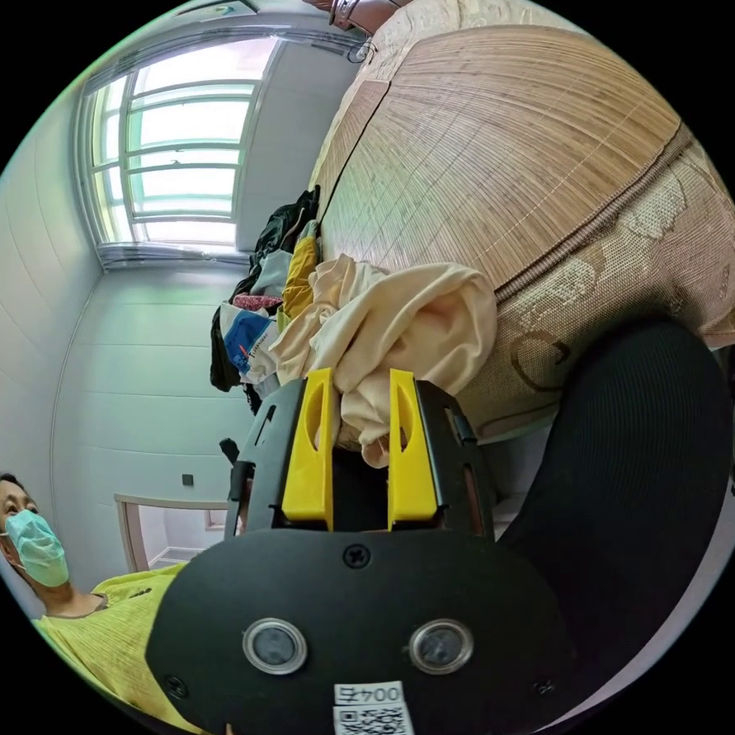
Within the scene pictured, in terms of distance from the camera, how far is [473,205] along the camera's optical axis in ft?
0.562

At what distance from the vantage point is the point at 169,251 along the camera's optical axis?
1.882 metres

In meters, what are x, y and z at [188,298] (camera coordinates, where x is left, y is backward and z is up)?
(2.006, -2.067, 0.820)

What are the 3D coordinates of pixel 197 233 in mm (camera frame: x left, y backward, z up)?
(1939, -1973, 1601)

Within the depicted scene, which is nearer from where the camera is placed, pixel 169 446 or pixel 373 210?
pixel 373 210

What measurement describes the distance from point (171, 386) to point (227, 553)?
2.482m

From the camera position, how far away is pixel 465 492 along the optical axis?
6.2 centimetres

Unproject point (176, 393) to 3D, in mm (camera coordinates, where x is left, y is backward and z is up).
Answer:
(1806, -1707, -219)

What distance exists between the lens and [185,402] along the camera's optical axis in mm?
1723

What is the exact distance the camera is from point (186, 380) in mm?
1796

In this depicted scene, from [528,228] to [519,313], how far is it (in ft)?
0.210

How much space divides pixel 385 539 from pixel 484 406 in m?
0.198

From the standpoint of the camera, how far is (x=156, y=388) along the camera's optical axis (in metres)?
1.621

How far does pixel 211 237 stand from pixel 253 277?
2.133 m

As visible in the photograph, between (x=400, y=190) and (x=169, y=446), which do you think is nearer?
(x=400, y=190)

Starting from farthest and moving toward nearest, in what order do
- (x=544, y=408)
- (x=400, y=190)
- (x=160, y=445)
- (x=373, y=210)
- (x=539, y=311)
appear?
(x=160, y=445), (x=373, y=210), (x=400, y=190), (x=544, y=408), (x=539, y=311)

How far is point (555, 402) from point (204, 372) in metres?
2.477

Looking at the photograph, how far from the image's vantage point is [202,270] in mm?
2228

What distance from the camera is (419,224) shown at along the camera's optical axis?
0.245m

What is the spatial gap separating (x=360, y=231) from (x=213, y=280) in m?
2.711

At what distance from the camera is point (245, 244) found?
7.258 feet

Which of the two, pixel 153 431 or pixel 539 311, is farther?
pixel 153 431

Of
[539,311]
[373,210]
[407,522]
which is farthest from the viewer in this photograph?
[373,210]
